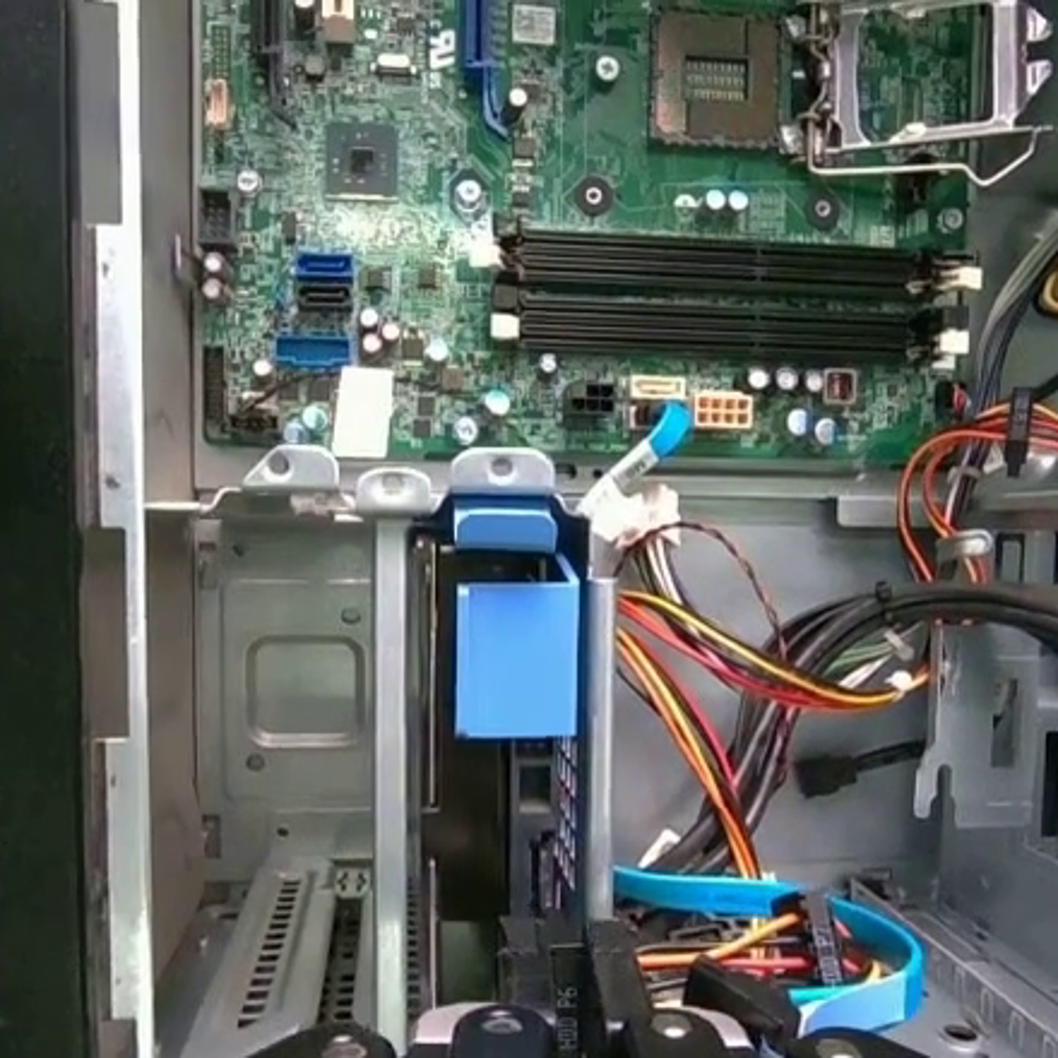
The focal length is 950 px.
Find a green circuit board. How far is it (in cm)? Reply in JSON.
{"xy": [345, 119], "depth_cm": 28.4}
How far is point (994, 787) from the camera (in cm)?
27.6
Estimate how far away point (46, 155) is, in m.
0.131
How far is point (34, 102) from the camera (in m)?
0.130
